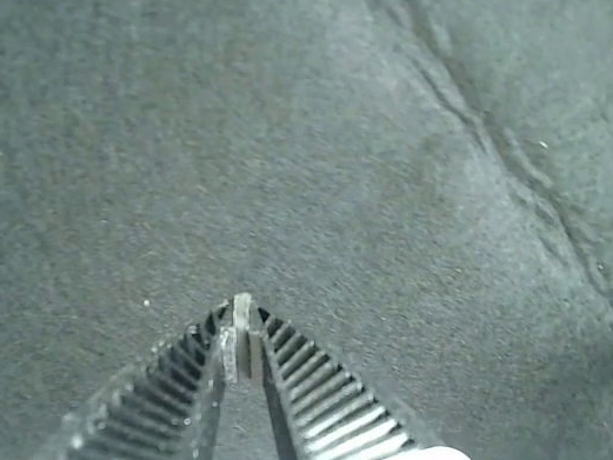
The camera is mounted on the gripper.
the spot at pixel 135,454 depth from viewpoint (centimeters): 8
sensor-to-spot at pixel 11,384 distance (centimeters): 17
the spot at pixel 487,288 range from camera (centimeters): 18
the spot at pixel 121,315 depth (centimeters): 17
